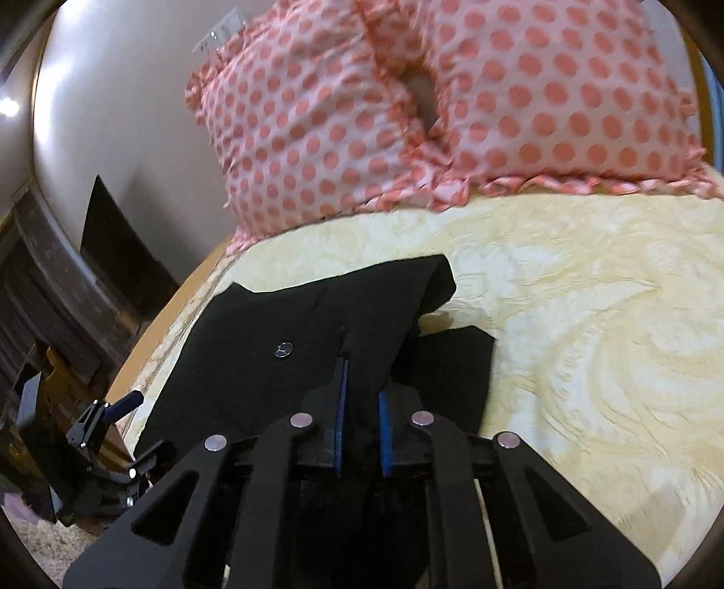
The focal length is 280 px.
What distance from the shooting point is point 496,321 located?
18.4 cm

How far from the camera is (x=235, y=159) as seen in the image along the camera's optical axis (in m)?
0.46

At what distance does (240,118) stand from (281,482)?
1.816ft

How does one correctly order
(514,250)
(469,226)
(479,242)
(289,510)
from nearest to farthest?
(289,510) → (514,250) → (479,242) → (469,226)

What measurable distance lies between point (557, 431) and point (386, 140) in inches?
15.37

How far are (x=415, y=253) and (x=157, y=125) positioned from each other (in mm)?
880

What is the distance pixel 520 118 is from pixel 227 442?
0.37 meters

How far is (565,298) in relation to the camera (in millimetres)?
166

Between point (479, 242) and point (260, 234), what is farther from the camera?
point (260, 234)

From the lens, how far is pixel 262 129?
0.40 m

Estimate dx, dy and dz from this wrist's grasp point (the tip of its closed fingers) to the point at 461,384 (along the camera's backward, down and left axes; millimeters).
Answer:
(-22, 16, -57)

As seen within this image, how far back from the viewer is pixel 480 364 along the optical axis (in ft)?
0.51

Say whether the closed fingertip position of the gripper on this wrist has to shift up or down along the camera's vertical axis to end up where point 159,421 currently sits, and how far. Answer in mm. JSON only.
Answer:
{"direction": "down", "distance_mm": 108}

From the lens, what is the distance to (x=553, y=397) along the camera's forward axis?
0.414ft

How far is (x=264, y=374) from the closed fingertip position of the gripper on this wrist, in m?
0.12

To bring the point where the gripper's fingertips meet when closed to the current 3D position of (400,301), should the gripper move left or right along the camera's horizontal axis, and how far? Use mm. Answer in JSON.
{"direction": "right", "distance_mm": 21}

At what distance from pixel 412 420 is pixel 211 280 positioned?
573 mm

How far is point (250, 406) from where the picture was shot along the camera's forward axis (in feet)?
0.65

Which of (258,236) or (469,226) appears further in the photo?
(258,236)

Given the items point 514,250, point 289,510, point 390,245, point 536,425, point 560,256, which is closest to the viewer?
point 289,510

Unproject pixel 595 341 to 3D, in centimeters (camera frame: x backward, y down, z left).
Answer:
(-13.2, 3.0, -15.3)

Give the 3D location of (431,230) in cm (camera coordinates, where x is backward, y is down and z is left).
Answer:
(-30.2, -7.3, -7.9)

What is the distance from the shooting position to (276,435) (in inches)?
2.82

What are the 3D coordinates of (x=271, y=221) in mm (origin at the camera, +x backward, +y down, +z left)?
(-506, -142, 173)

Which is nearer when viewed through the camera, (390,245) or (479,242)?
(479,242)

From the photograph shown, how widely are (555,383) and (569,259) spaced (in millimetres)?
116

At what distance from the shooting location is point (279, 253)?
448 millimetres
